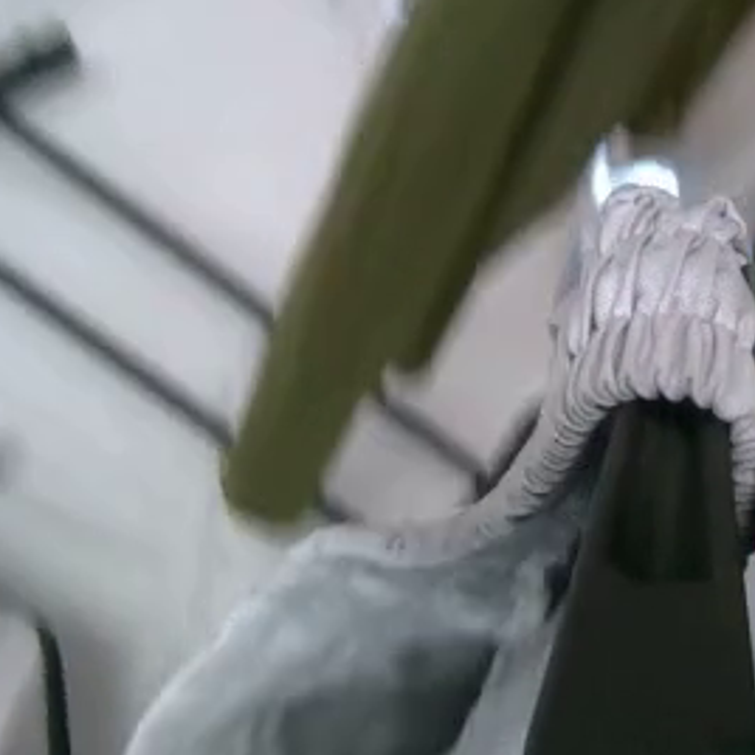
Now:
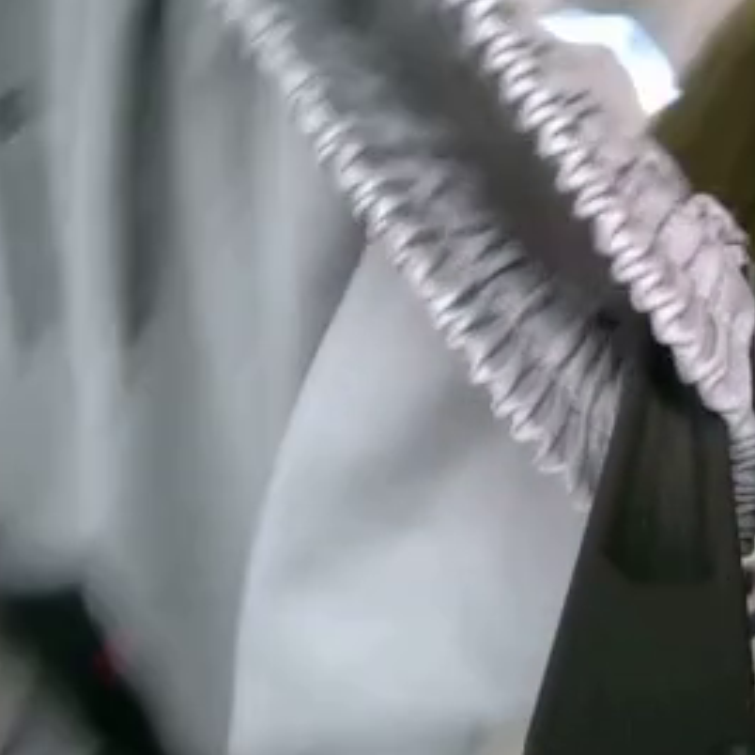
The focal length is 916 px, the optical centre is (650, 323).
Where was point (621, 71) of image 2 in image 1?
out of view
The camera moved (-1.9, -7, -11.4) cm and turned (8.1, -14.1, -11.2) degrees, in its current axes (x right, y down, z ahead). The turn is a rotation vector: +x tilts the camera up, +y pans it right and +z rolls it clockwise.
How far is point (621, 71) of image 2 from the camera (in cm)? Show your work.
In image 1: out of view, so can't triangulate
Depth by eye ≈ 169.0 cm
